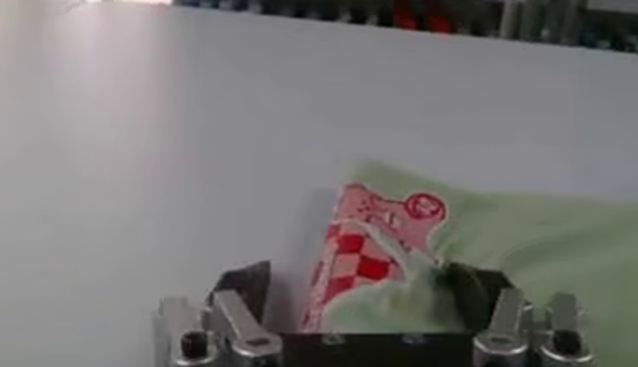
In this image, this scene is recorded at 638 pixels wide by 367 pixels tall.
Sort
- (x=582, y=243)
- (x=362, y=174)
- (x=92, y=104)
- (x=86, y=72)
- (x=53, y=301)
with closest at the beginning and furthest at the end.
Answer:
(x=53, y=301) → (x=582, y=243) → (x=362, y=174) → (x=92, y=104) → (x=86, y=72)

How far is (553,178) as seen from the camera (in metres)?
0.321

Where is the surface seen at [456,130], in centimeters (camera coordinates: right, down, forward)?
(9.0, -3.5, 36.4)

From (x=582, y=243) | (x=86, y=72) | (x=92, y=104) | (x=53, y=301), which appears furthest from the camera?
(x=86, y=72)

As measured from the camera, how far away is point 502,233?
26.9 centimetres

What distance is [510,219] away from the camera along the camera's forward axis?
27.8 cm

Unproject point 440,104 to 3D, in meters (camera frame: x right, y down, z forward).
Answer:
(0.087, -0.056, 0.396)

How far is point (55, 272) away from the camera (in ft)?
0.766

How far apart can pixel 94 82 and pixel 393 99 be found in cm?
21.1

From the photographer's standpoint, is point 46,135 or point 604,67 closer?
point 46,135

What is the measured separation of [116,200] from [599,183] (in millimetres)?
262

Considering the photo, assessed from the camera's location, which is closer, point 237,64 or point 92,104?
point 92,104

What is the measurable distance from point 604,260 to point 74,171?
0.868ft

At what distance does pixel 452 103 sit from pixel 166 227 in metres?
0.230

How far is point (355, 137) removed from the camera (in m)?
0.348

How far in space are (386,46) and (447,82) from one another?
0.286ft

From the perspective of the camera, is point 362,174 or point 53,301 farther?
point 362,174

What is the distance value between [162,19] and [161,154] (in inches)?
9.81

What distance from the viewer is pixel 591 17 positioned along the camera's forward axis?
1.379 metres

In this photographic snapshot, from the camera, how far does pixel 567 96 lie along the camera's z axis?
427mm

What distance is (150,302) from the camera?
0.222 meters

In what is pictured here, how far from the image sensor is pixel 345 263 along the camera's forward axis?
0.764 ft

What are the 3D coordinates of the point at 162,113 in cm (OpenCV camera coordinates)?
(-9.9, -4.5, 35.8)
